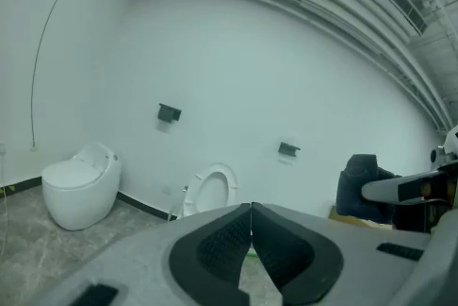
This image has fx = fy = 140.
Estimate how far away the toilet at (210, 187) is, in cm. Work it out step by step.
Real size ~ 37.8 cm
Edge pixels: (184, 193), (237, 181)
Size in the image = sqrt((237 - 184)**2 + (193 - 181)**2) = 54 px
Distance from the camera = focal length * real size / size in the image = 140 * 37.8 / 54 = 98.0 cm
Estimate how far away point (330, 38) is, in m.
1.368
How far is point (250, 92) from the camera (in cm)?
128.4
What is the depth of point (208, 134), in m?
1.252
